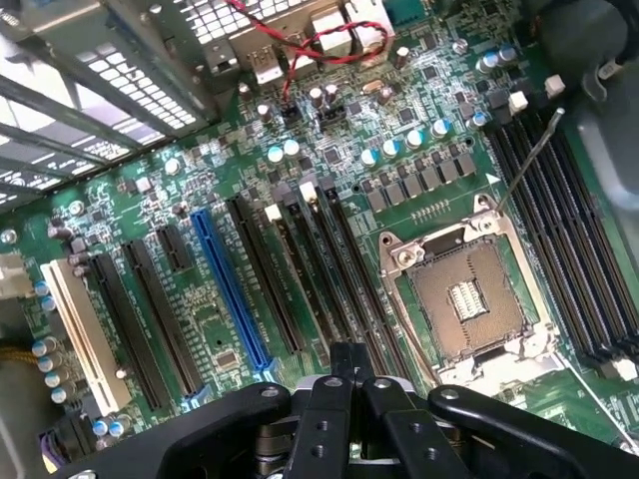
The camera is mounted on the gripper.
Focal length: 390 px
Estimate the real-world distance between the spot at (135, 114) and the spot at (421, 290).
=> Between the spot at (135, 114) and the spot at (421, 290), the distance is 16.4 centimeters.
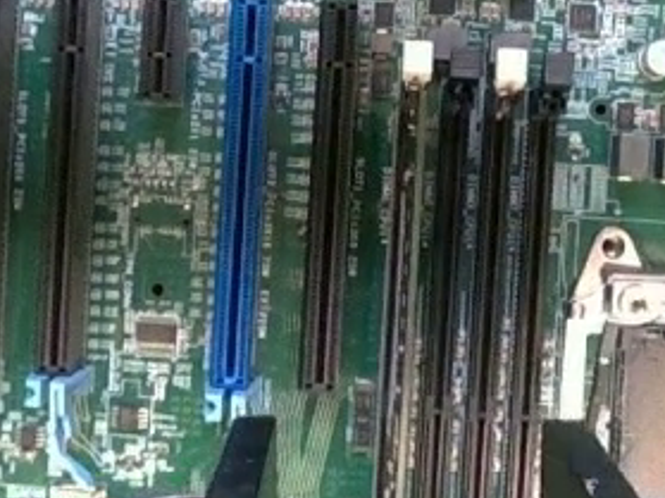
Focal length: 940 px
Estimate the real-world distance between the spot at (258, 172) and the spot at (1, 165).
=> Between the spot at (258, 172) and the spot at (1, 165), the distance is 6.1 centimeters.
